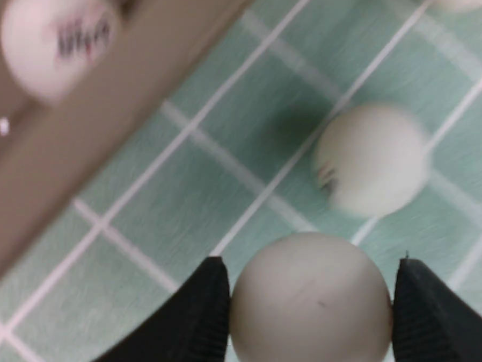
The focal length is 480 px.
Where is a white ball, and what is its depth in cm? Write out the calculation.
Pixel: (310, 303)
Edge pixels: (232, 297), (389, 297)
Apparent size = 389 - 232 = 157 px
Actual size ≈ 3.6 cm
Distance = focal length * actual size / apparent size = 480 * 3.6 / 157 = 11.0 cm
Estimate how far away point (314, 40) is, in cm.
20.0
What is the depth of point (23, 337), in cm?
17.0
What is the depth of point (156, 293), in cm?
17.7
